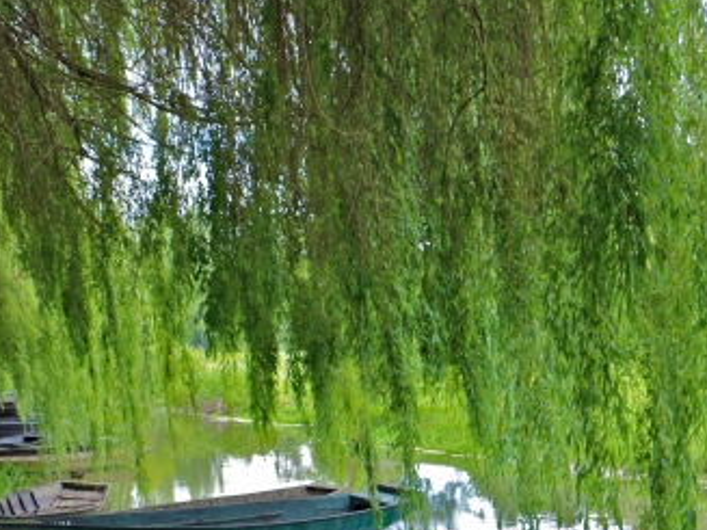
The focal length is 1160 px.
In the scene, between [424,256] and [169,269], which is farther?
[169,269]

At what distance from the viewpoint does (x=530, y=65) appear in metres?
3.39

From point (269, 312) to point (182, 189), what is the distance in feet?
2.81

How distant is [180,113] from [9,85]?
791 millimetres

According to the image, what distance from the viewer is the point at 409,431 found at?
3937 mm

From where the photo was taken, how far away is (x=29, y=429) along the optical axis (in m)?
20.5

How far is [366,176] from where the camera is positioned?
142 inches

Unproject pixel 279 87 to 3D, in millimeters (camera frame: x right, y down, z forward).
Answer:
(-231, -552, 3678)

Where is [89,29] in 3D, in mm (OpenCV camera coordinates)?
(-1093, -972, 4870)

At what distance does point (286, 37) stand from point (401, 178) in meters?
0.58

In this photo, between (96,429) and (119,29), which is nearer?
(119,29)

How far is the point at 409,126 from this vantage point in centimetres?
364

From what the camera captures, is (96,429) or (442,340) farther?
(96,429)

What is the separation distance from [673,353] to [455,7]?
121 centimetres

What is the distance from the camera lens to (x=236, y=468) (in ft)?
65.4

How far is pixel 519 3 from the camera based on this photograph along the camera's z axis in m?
3.43

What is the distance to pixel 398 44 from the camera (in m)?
3.65

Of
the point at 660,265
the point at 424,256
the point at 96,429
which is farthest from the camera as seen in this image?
the point at 96,429

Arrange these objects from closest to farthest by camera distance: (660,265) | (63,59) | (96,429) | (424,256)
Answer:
(660,265) → (424,256) → (63,59) → (96,429)

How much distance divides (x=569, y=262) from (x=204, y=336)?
7.30ft

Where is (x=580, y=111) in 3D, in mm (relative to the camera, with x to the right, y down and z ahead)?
(621, -417, 3226)

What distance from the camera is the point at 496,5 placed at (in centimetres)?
347

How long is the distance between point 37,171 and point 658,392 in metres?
3.02
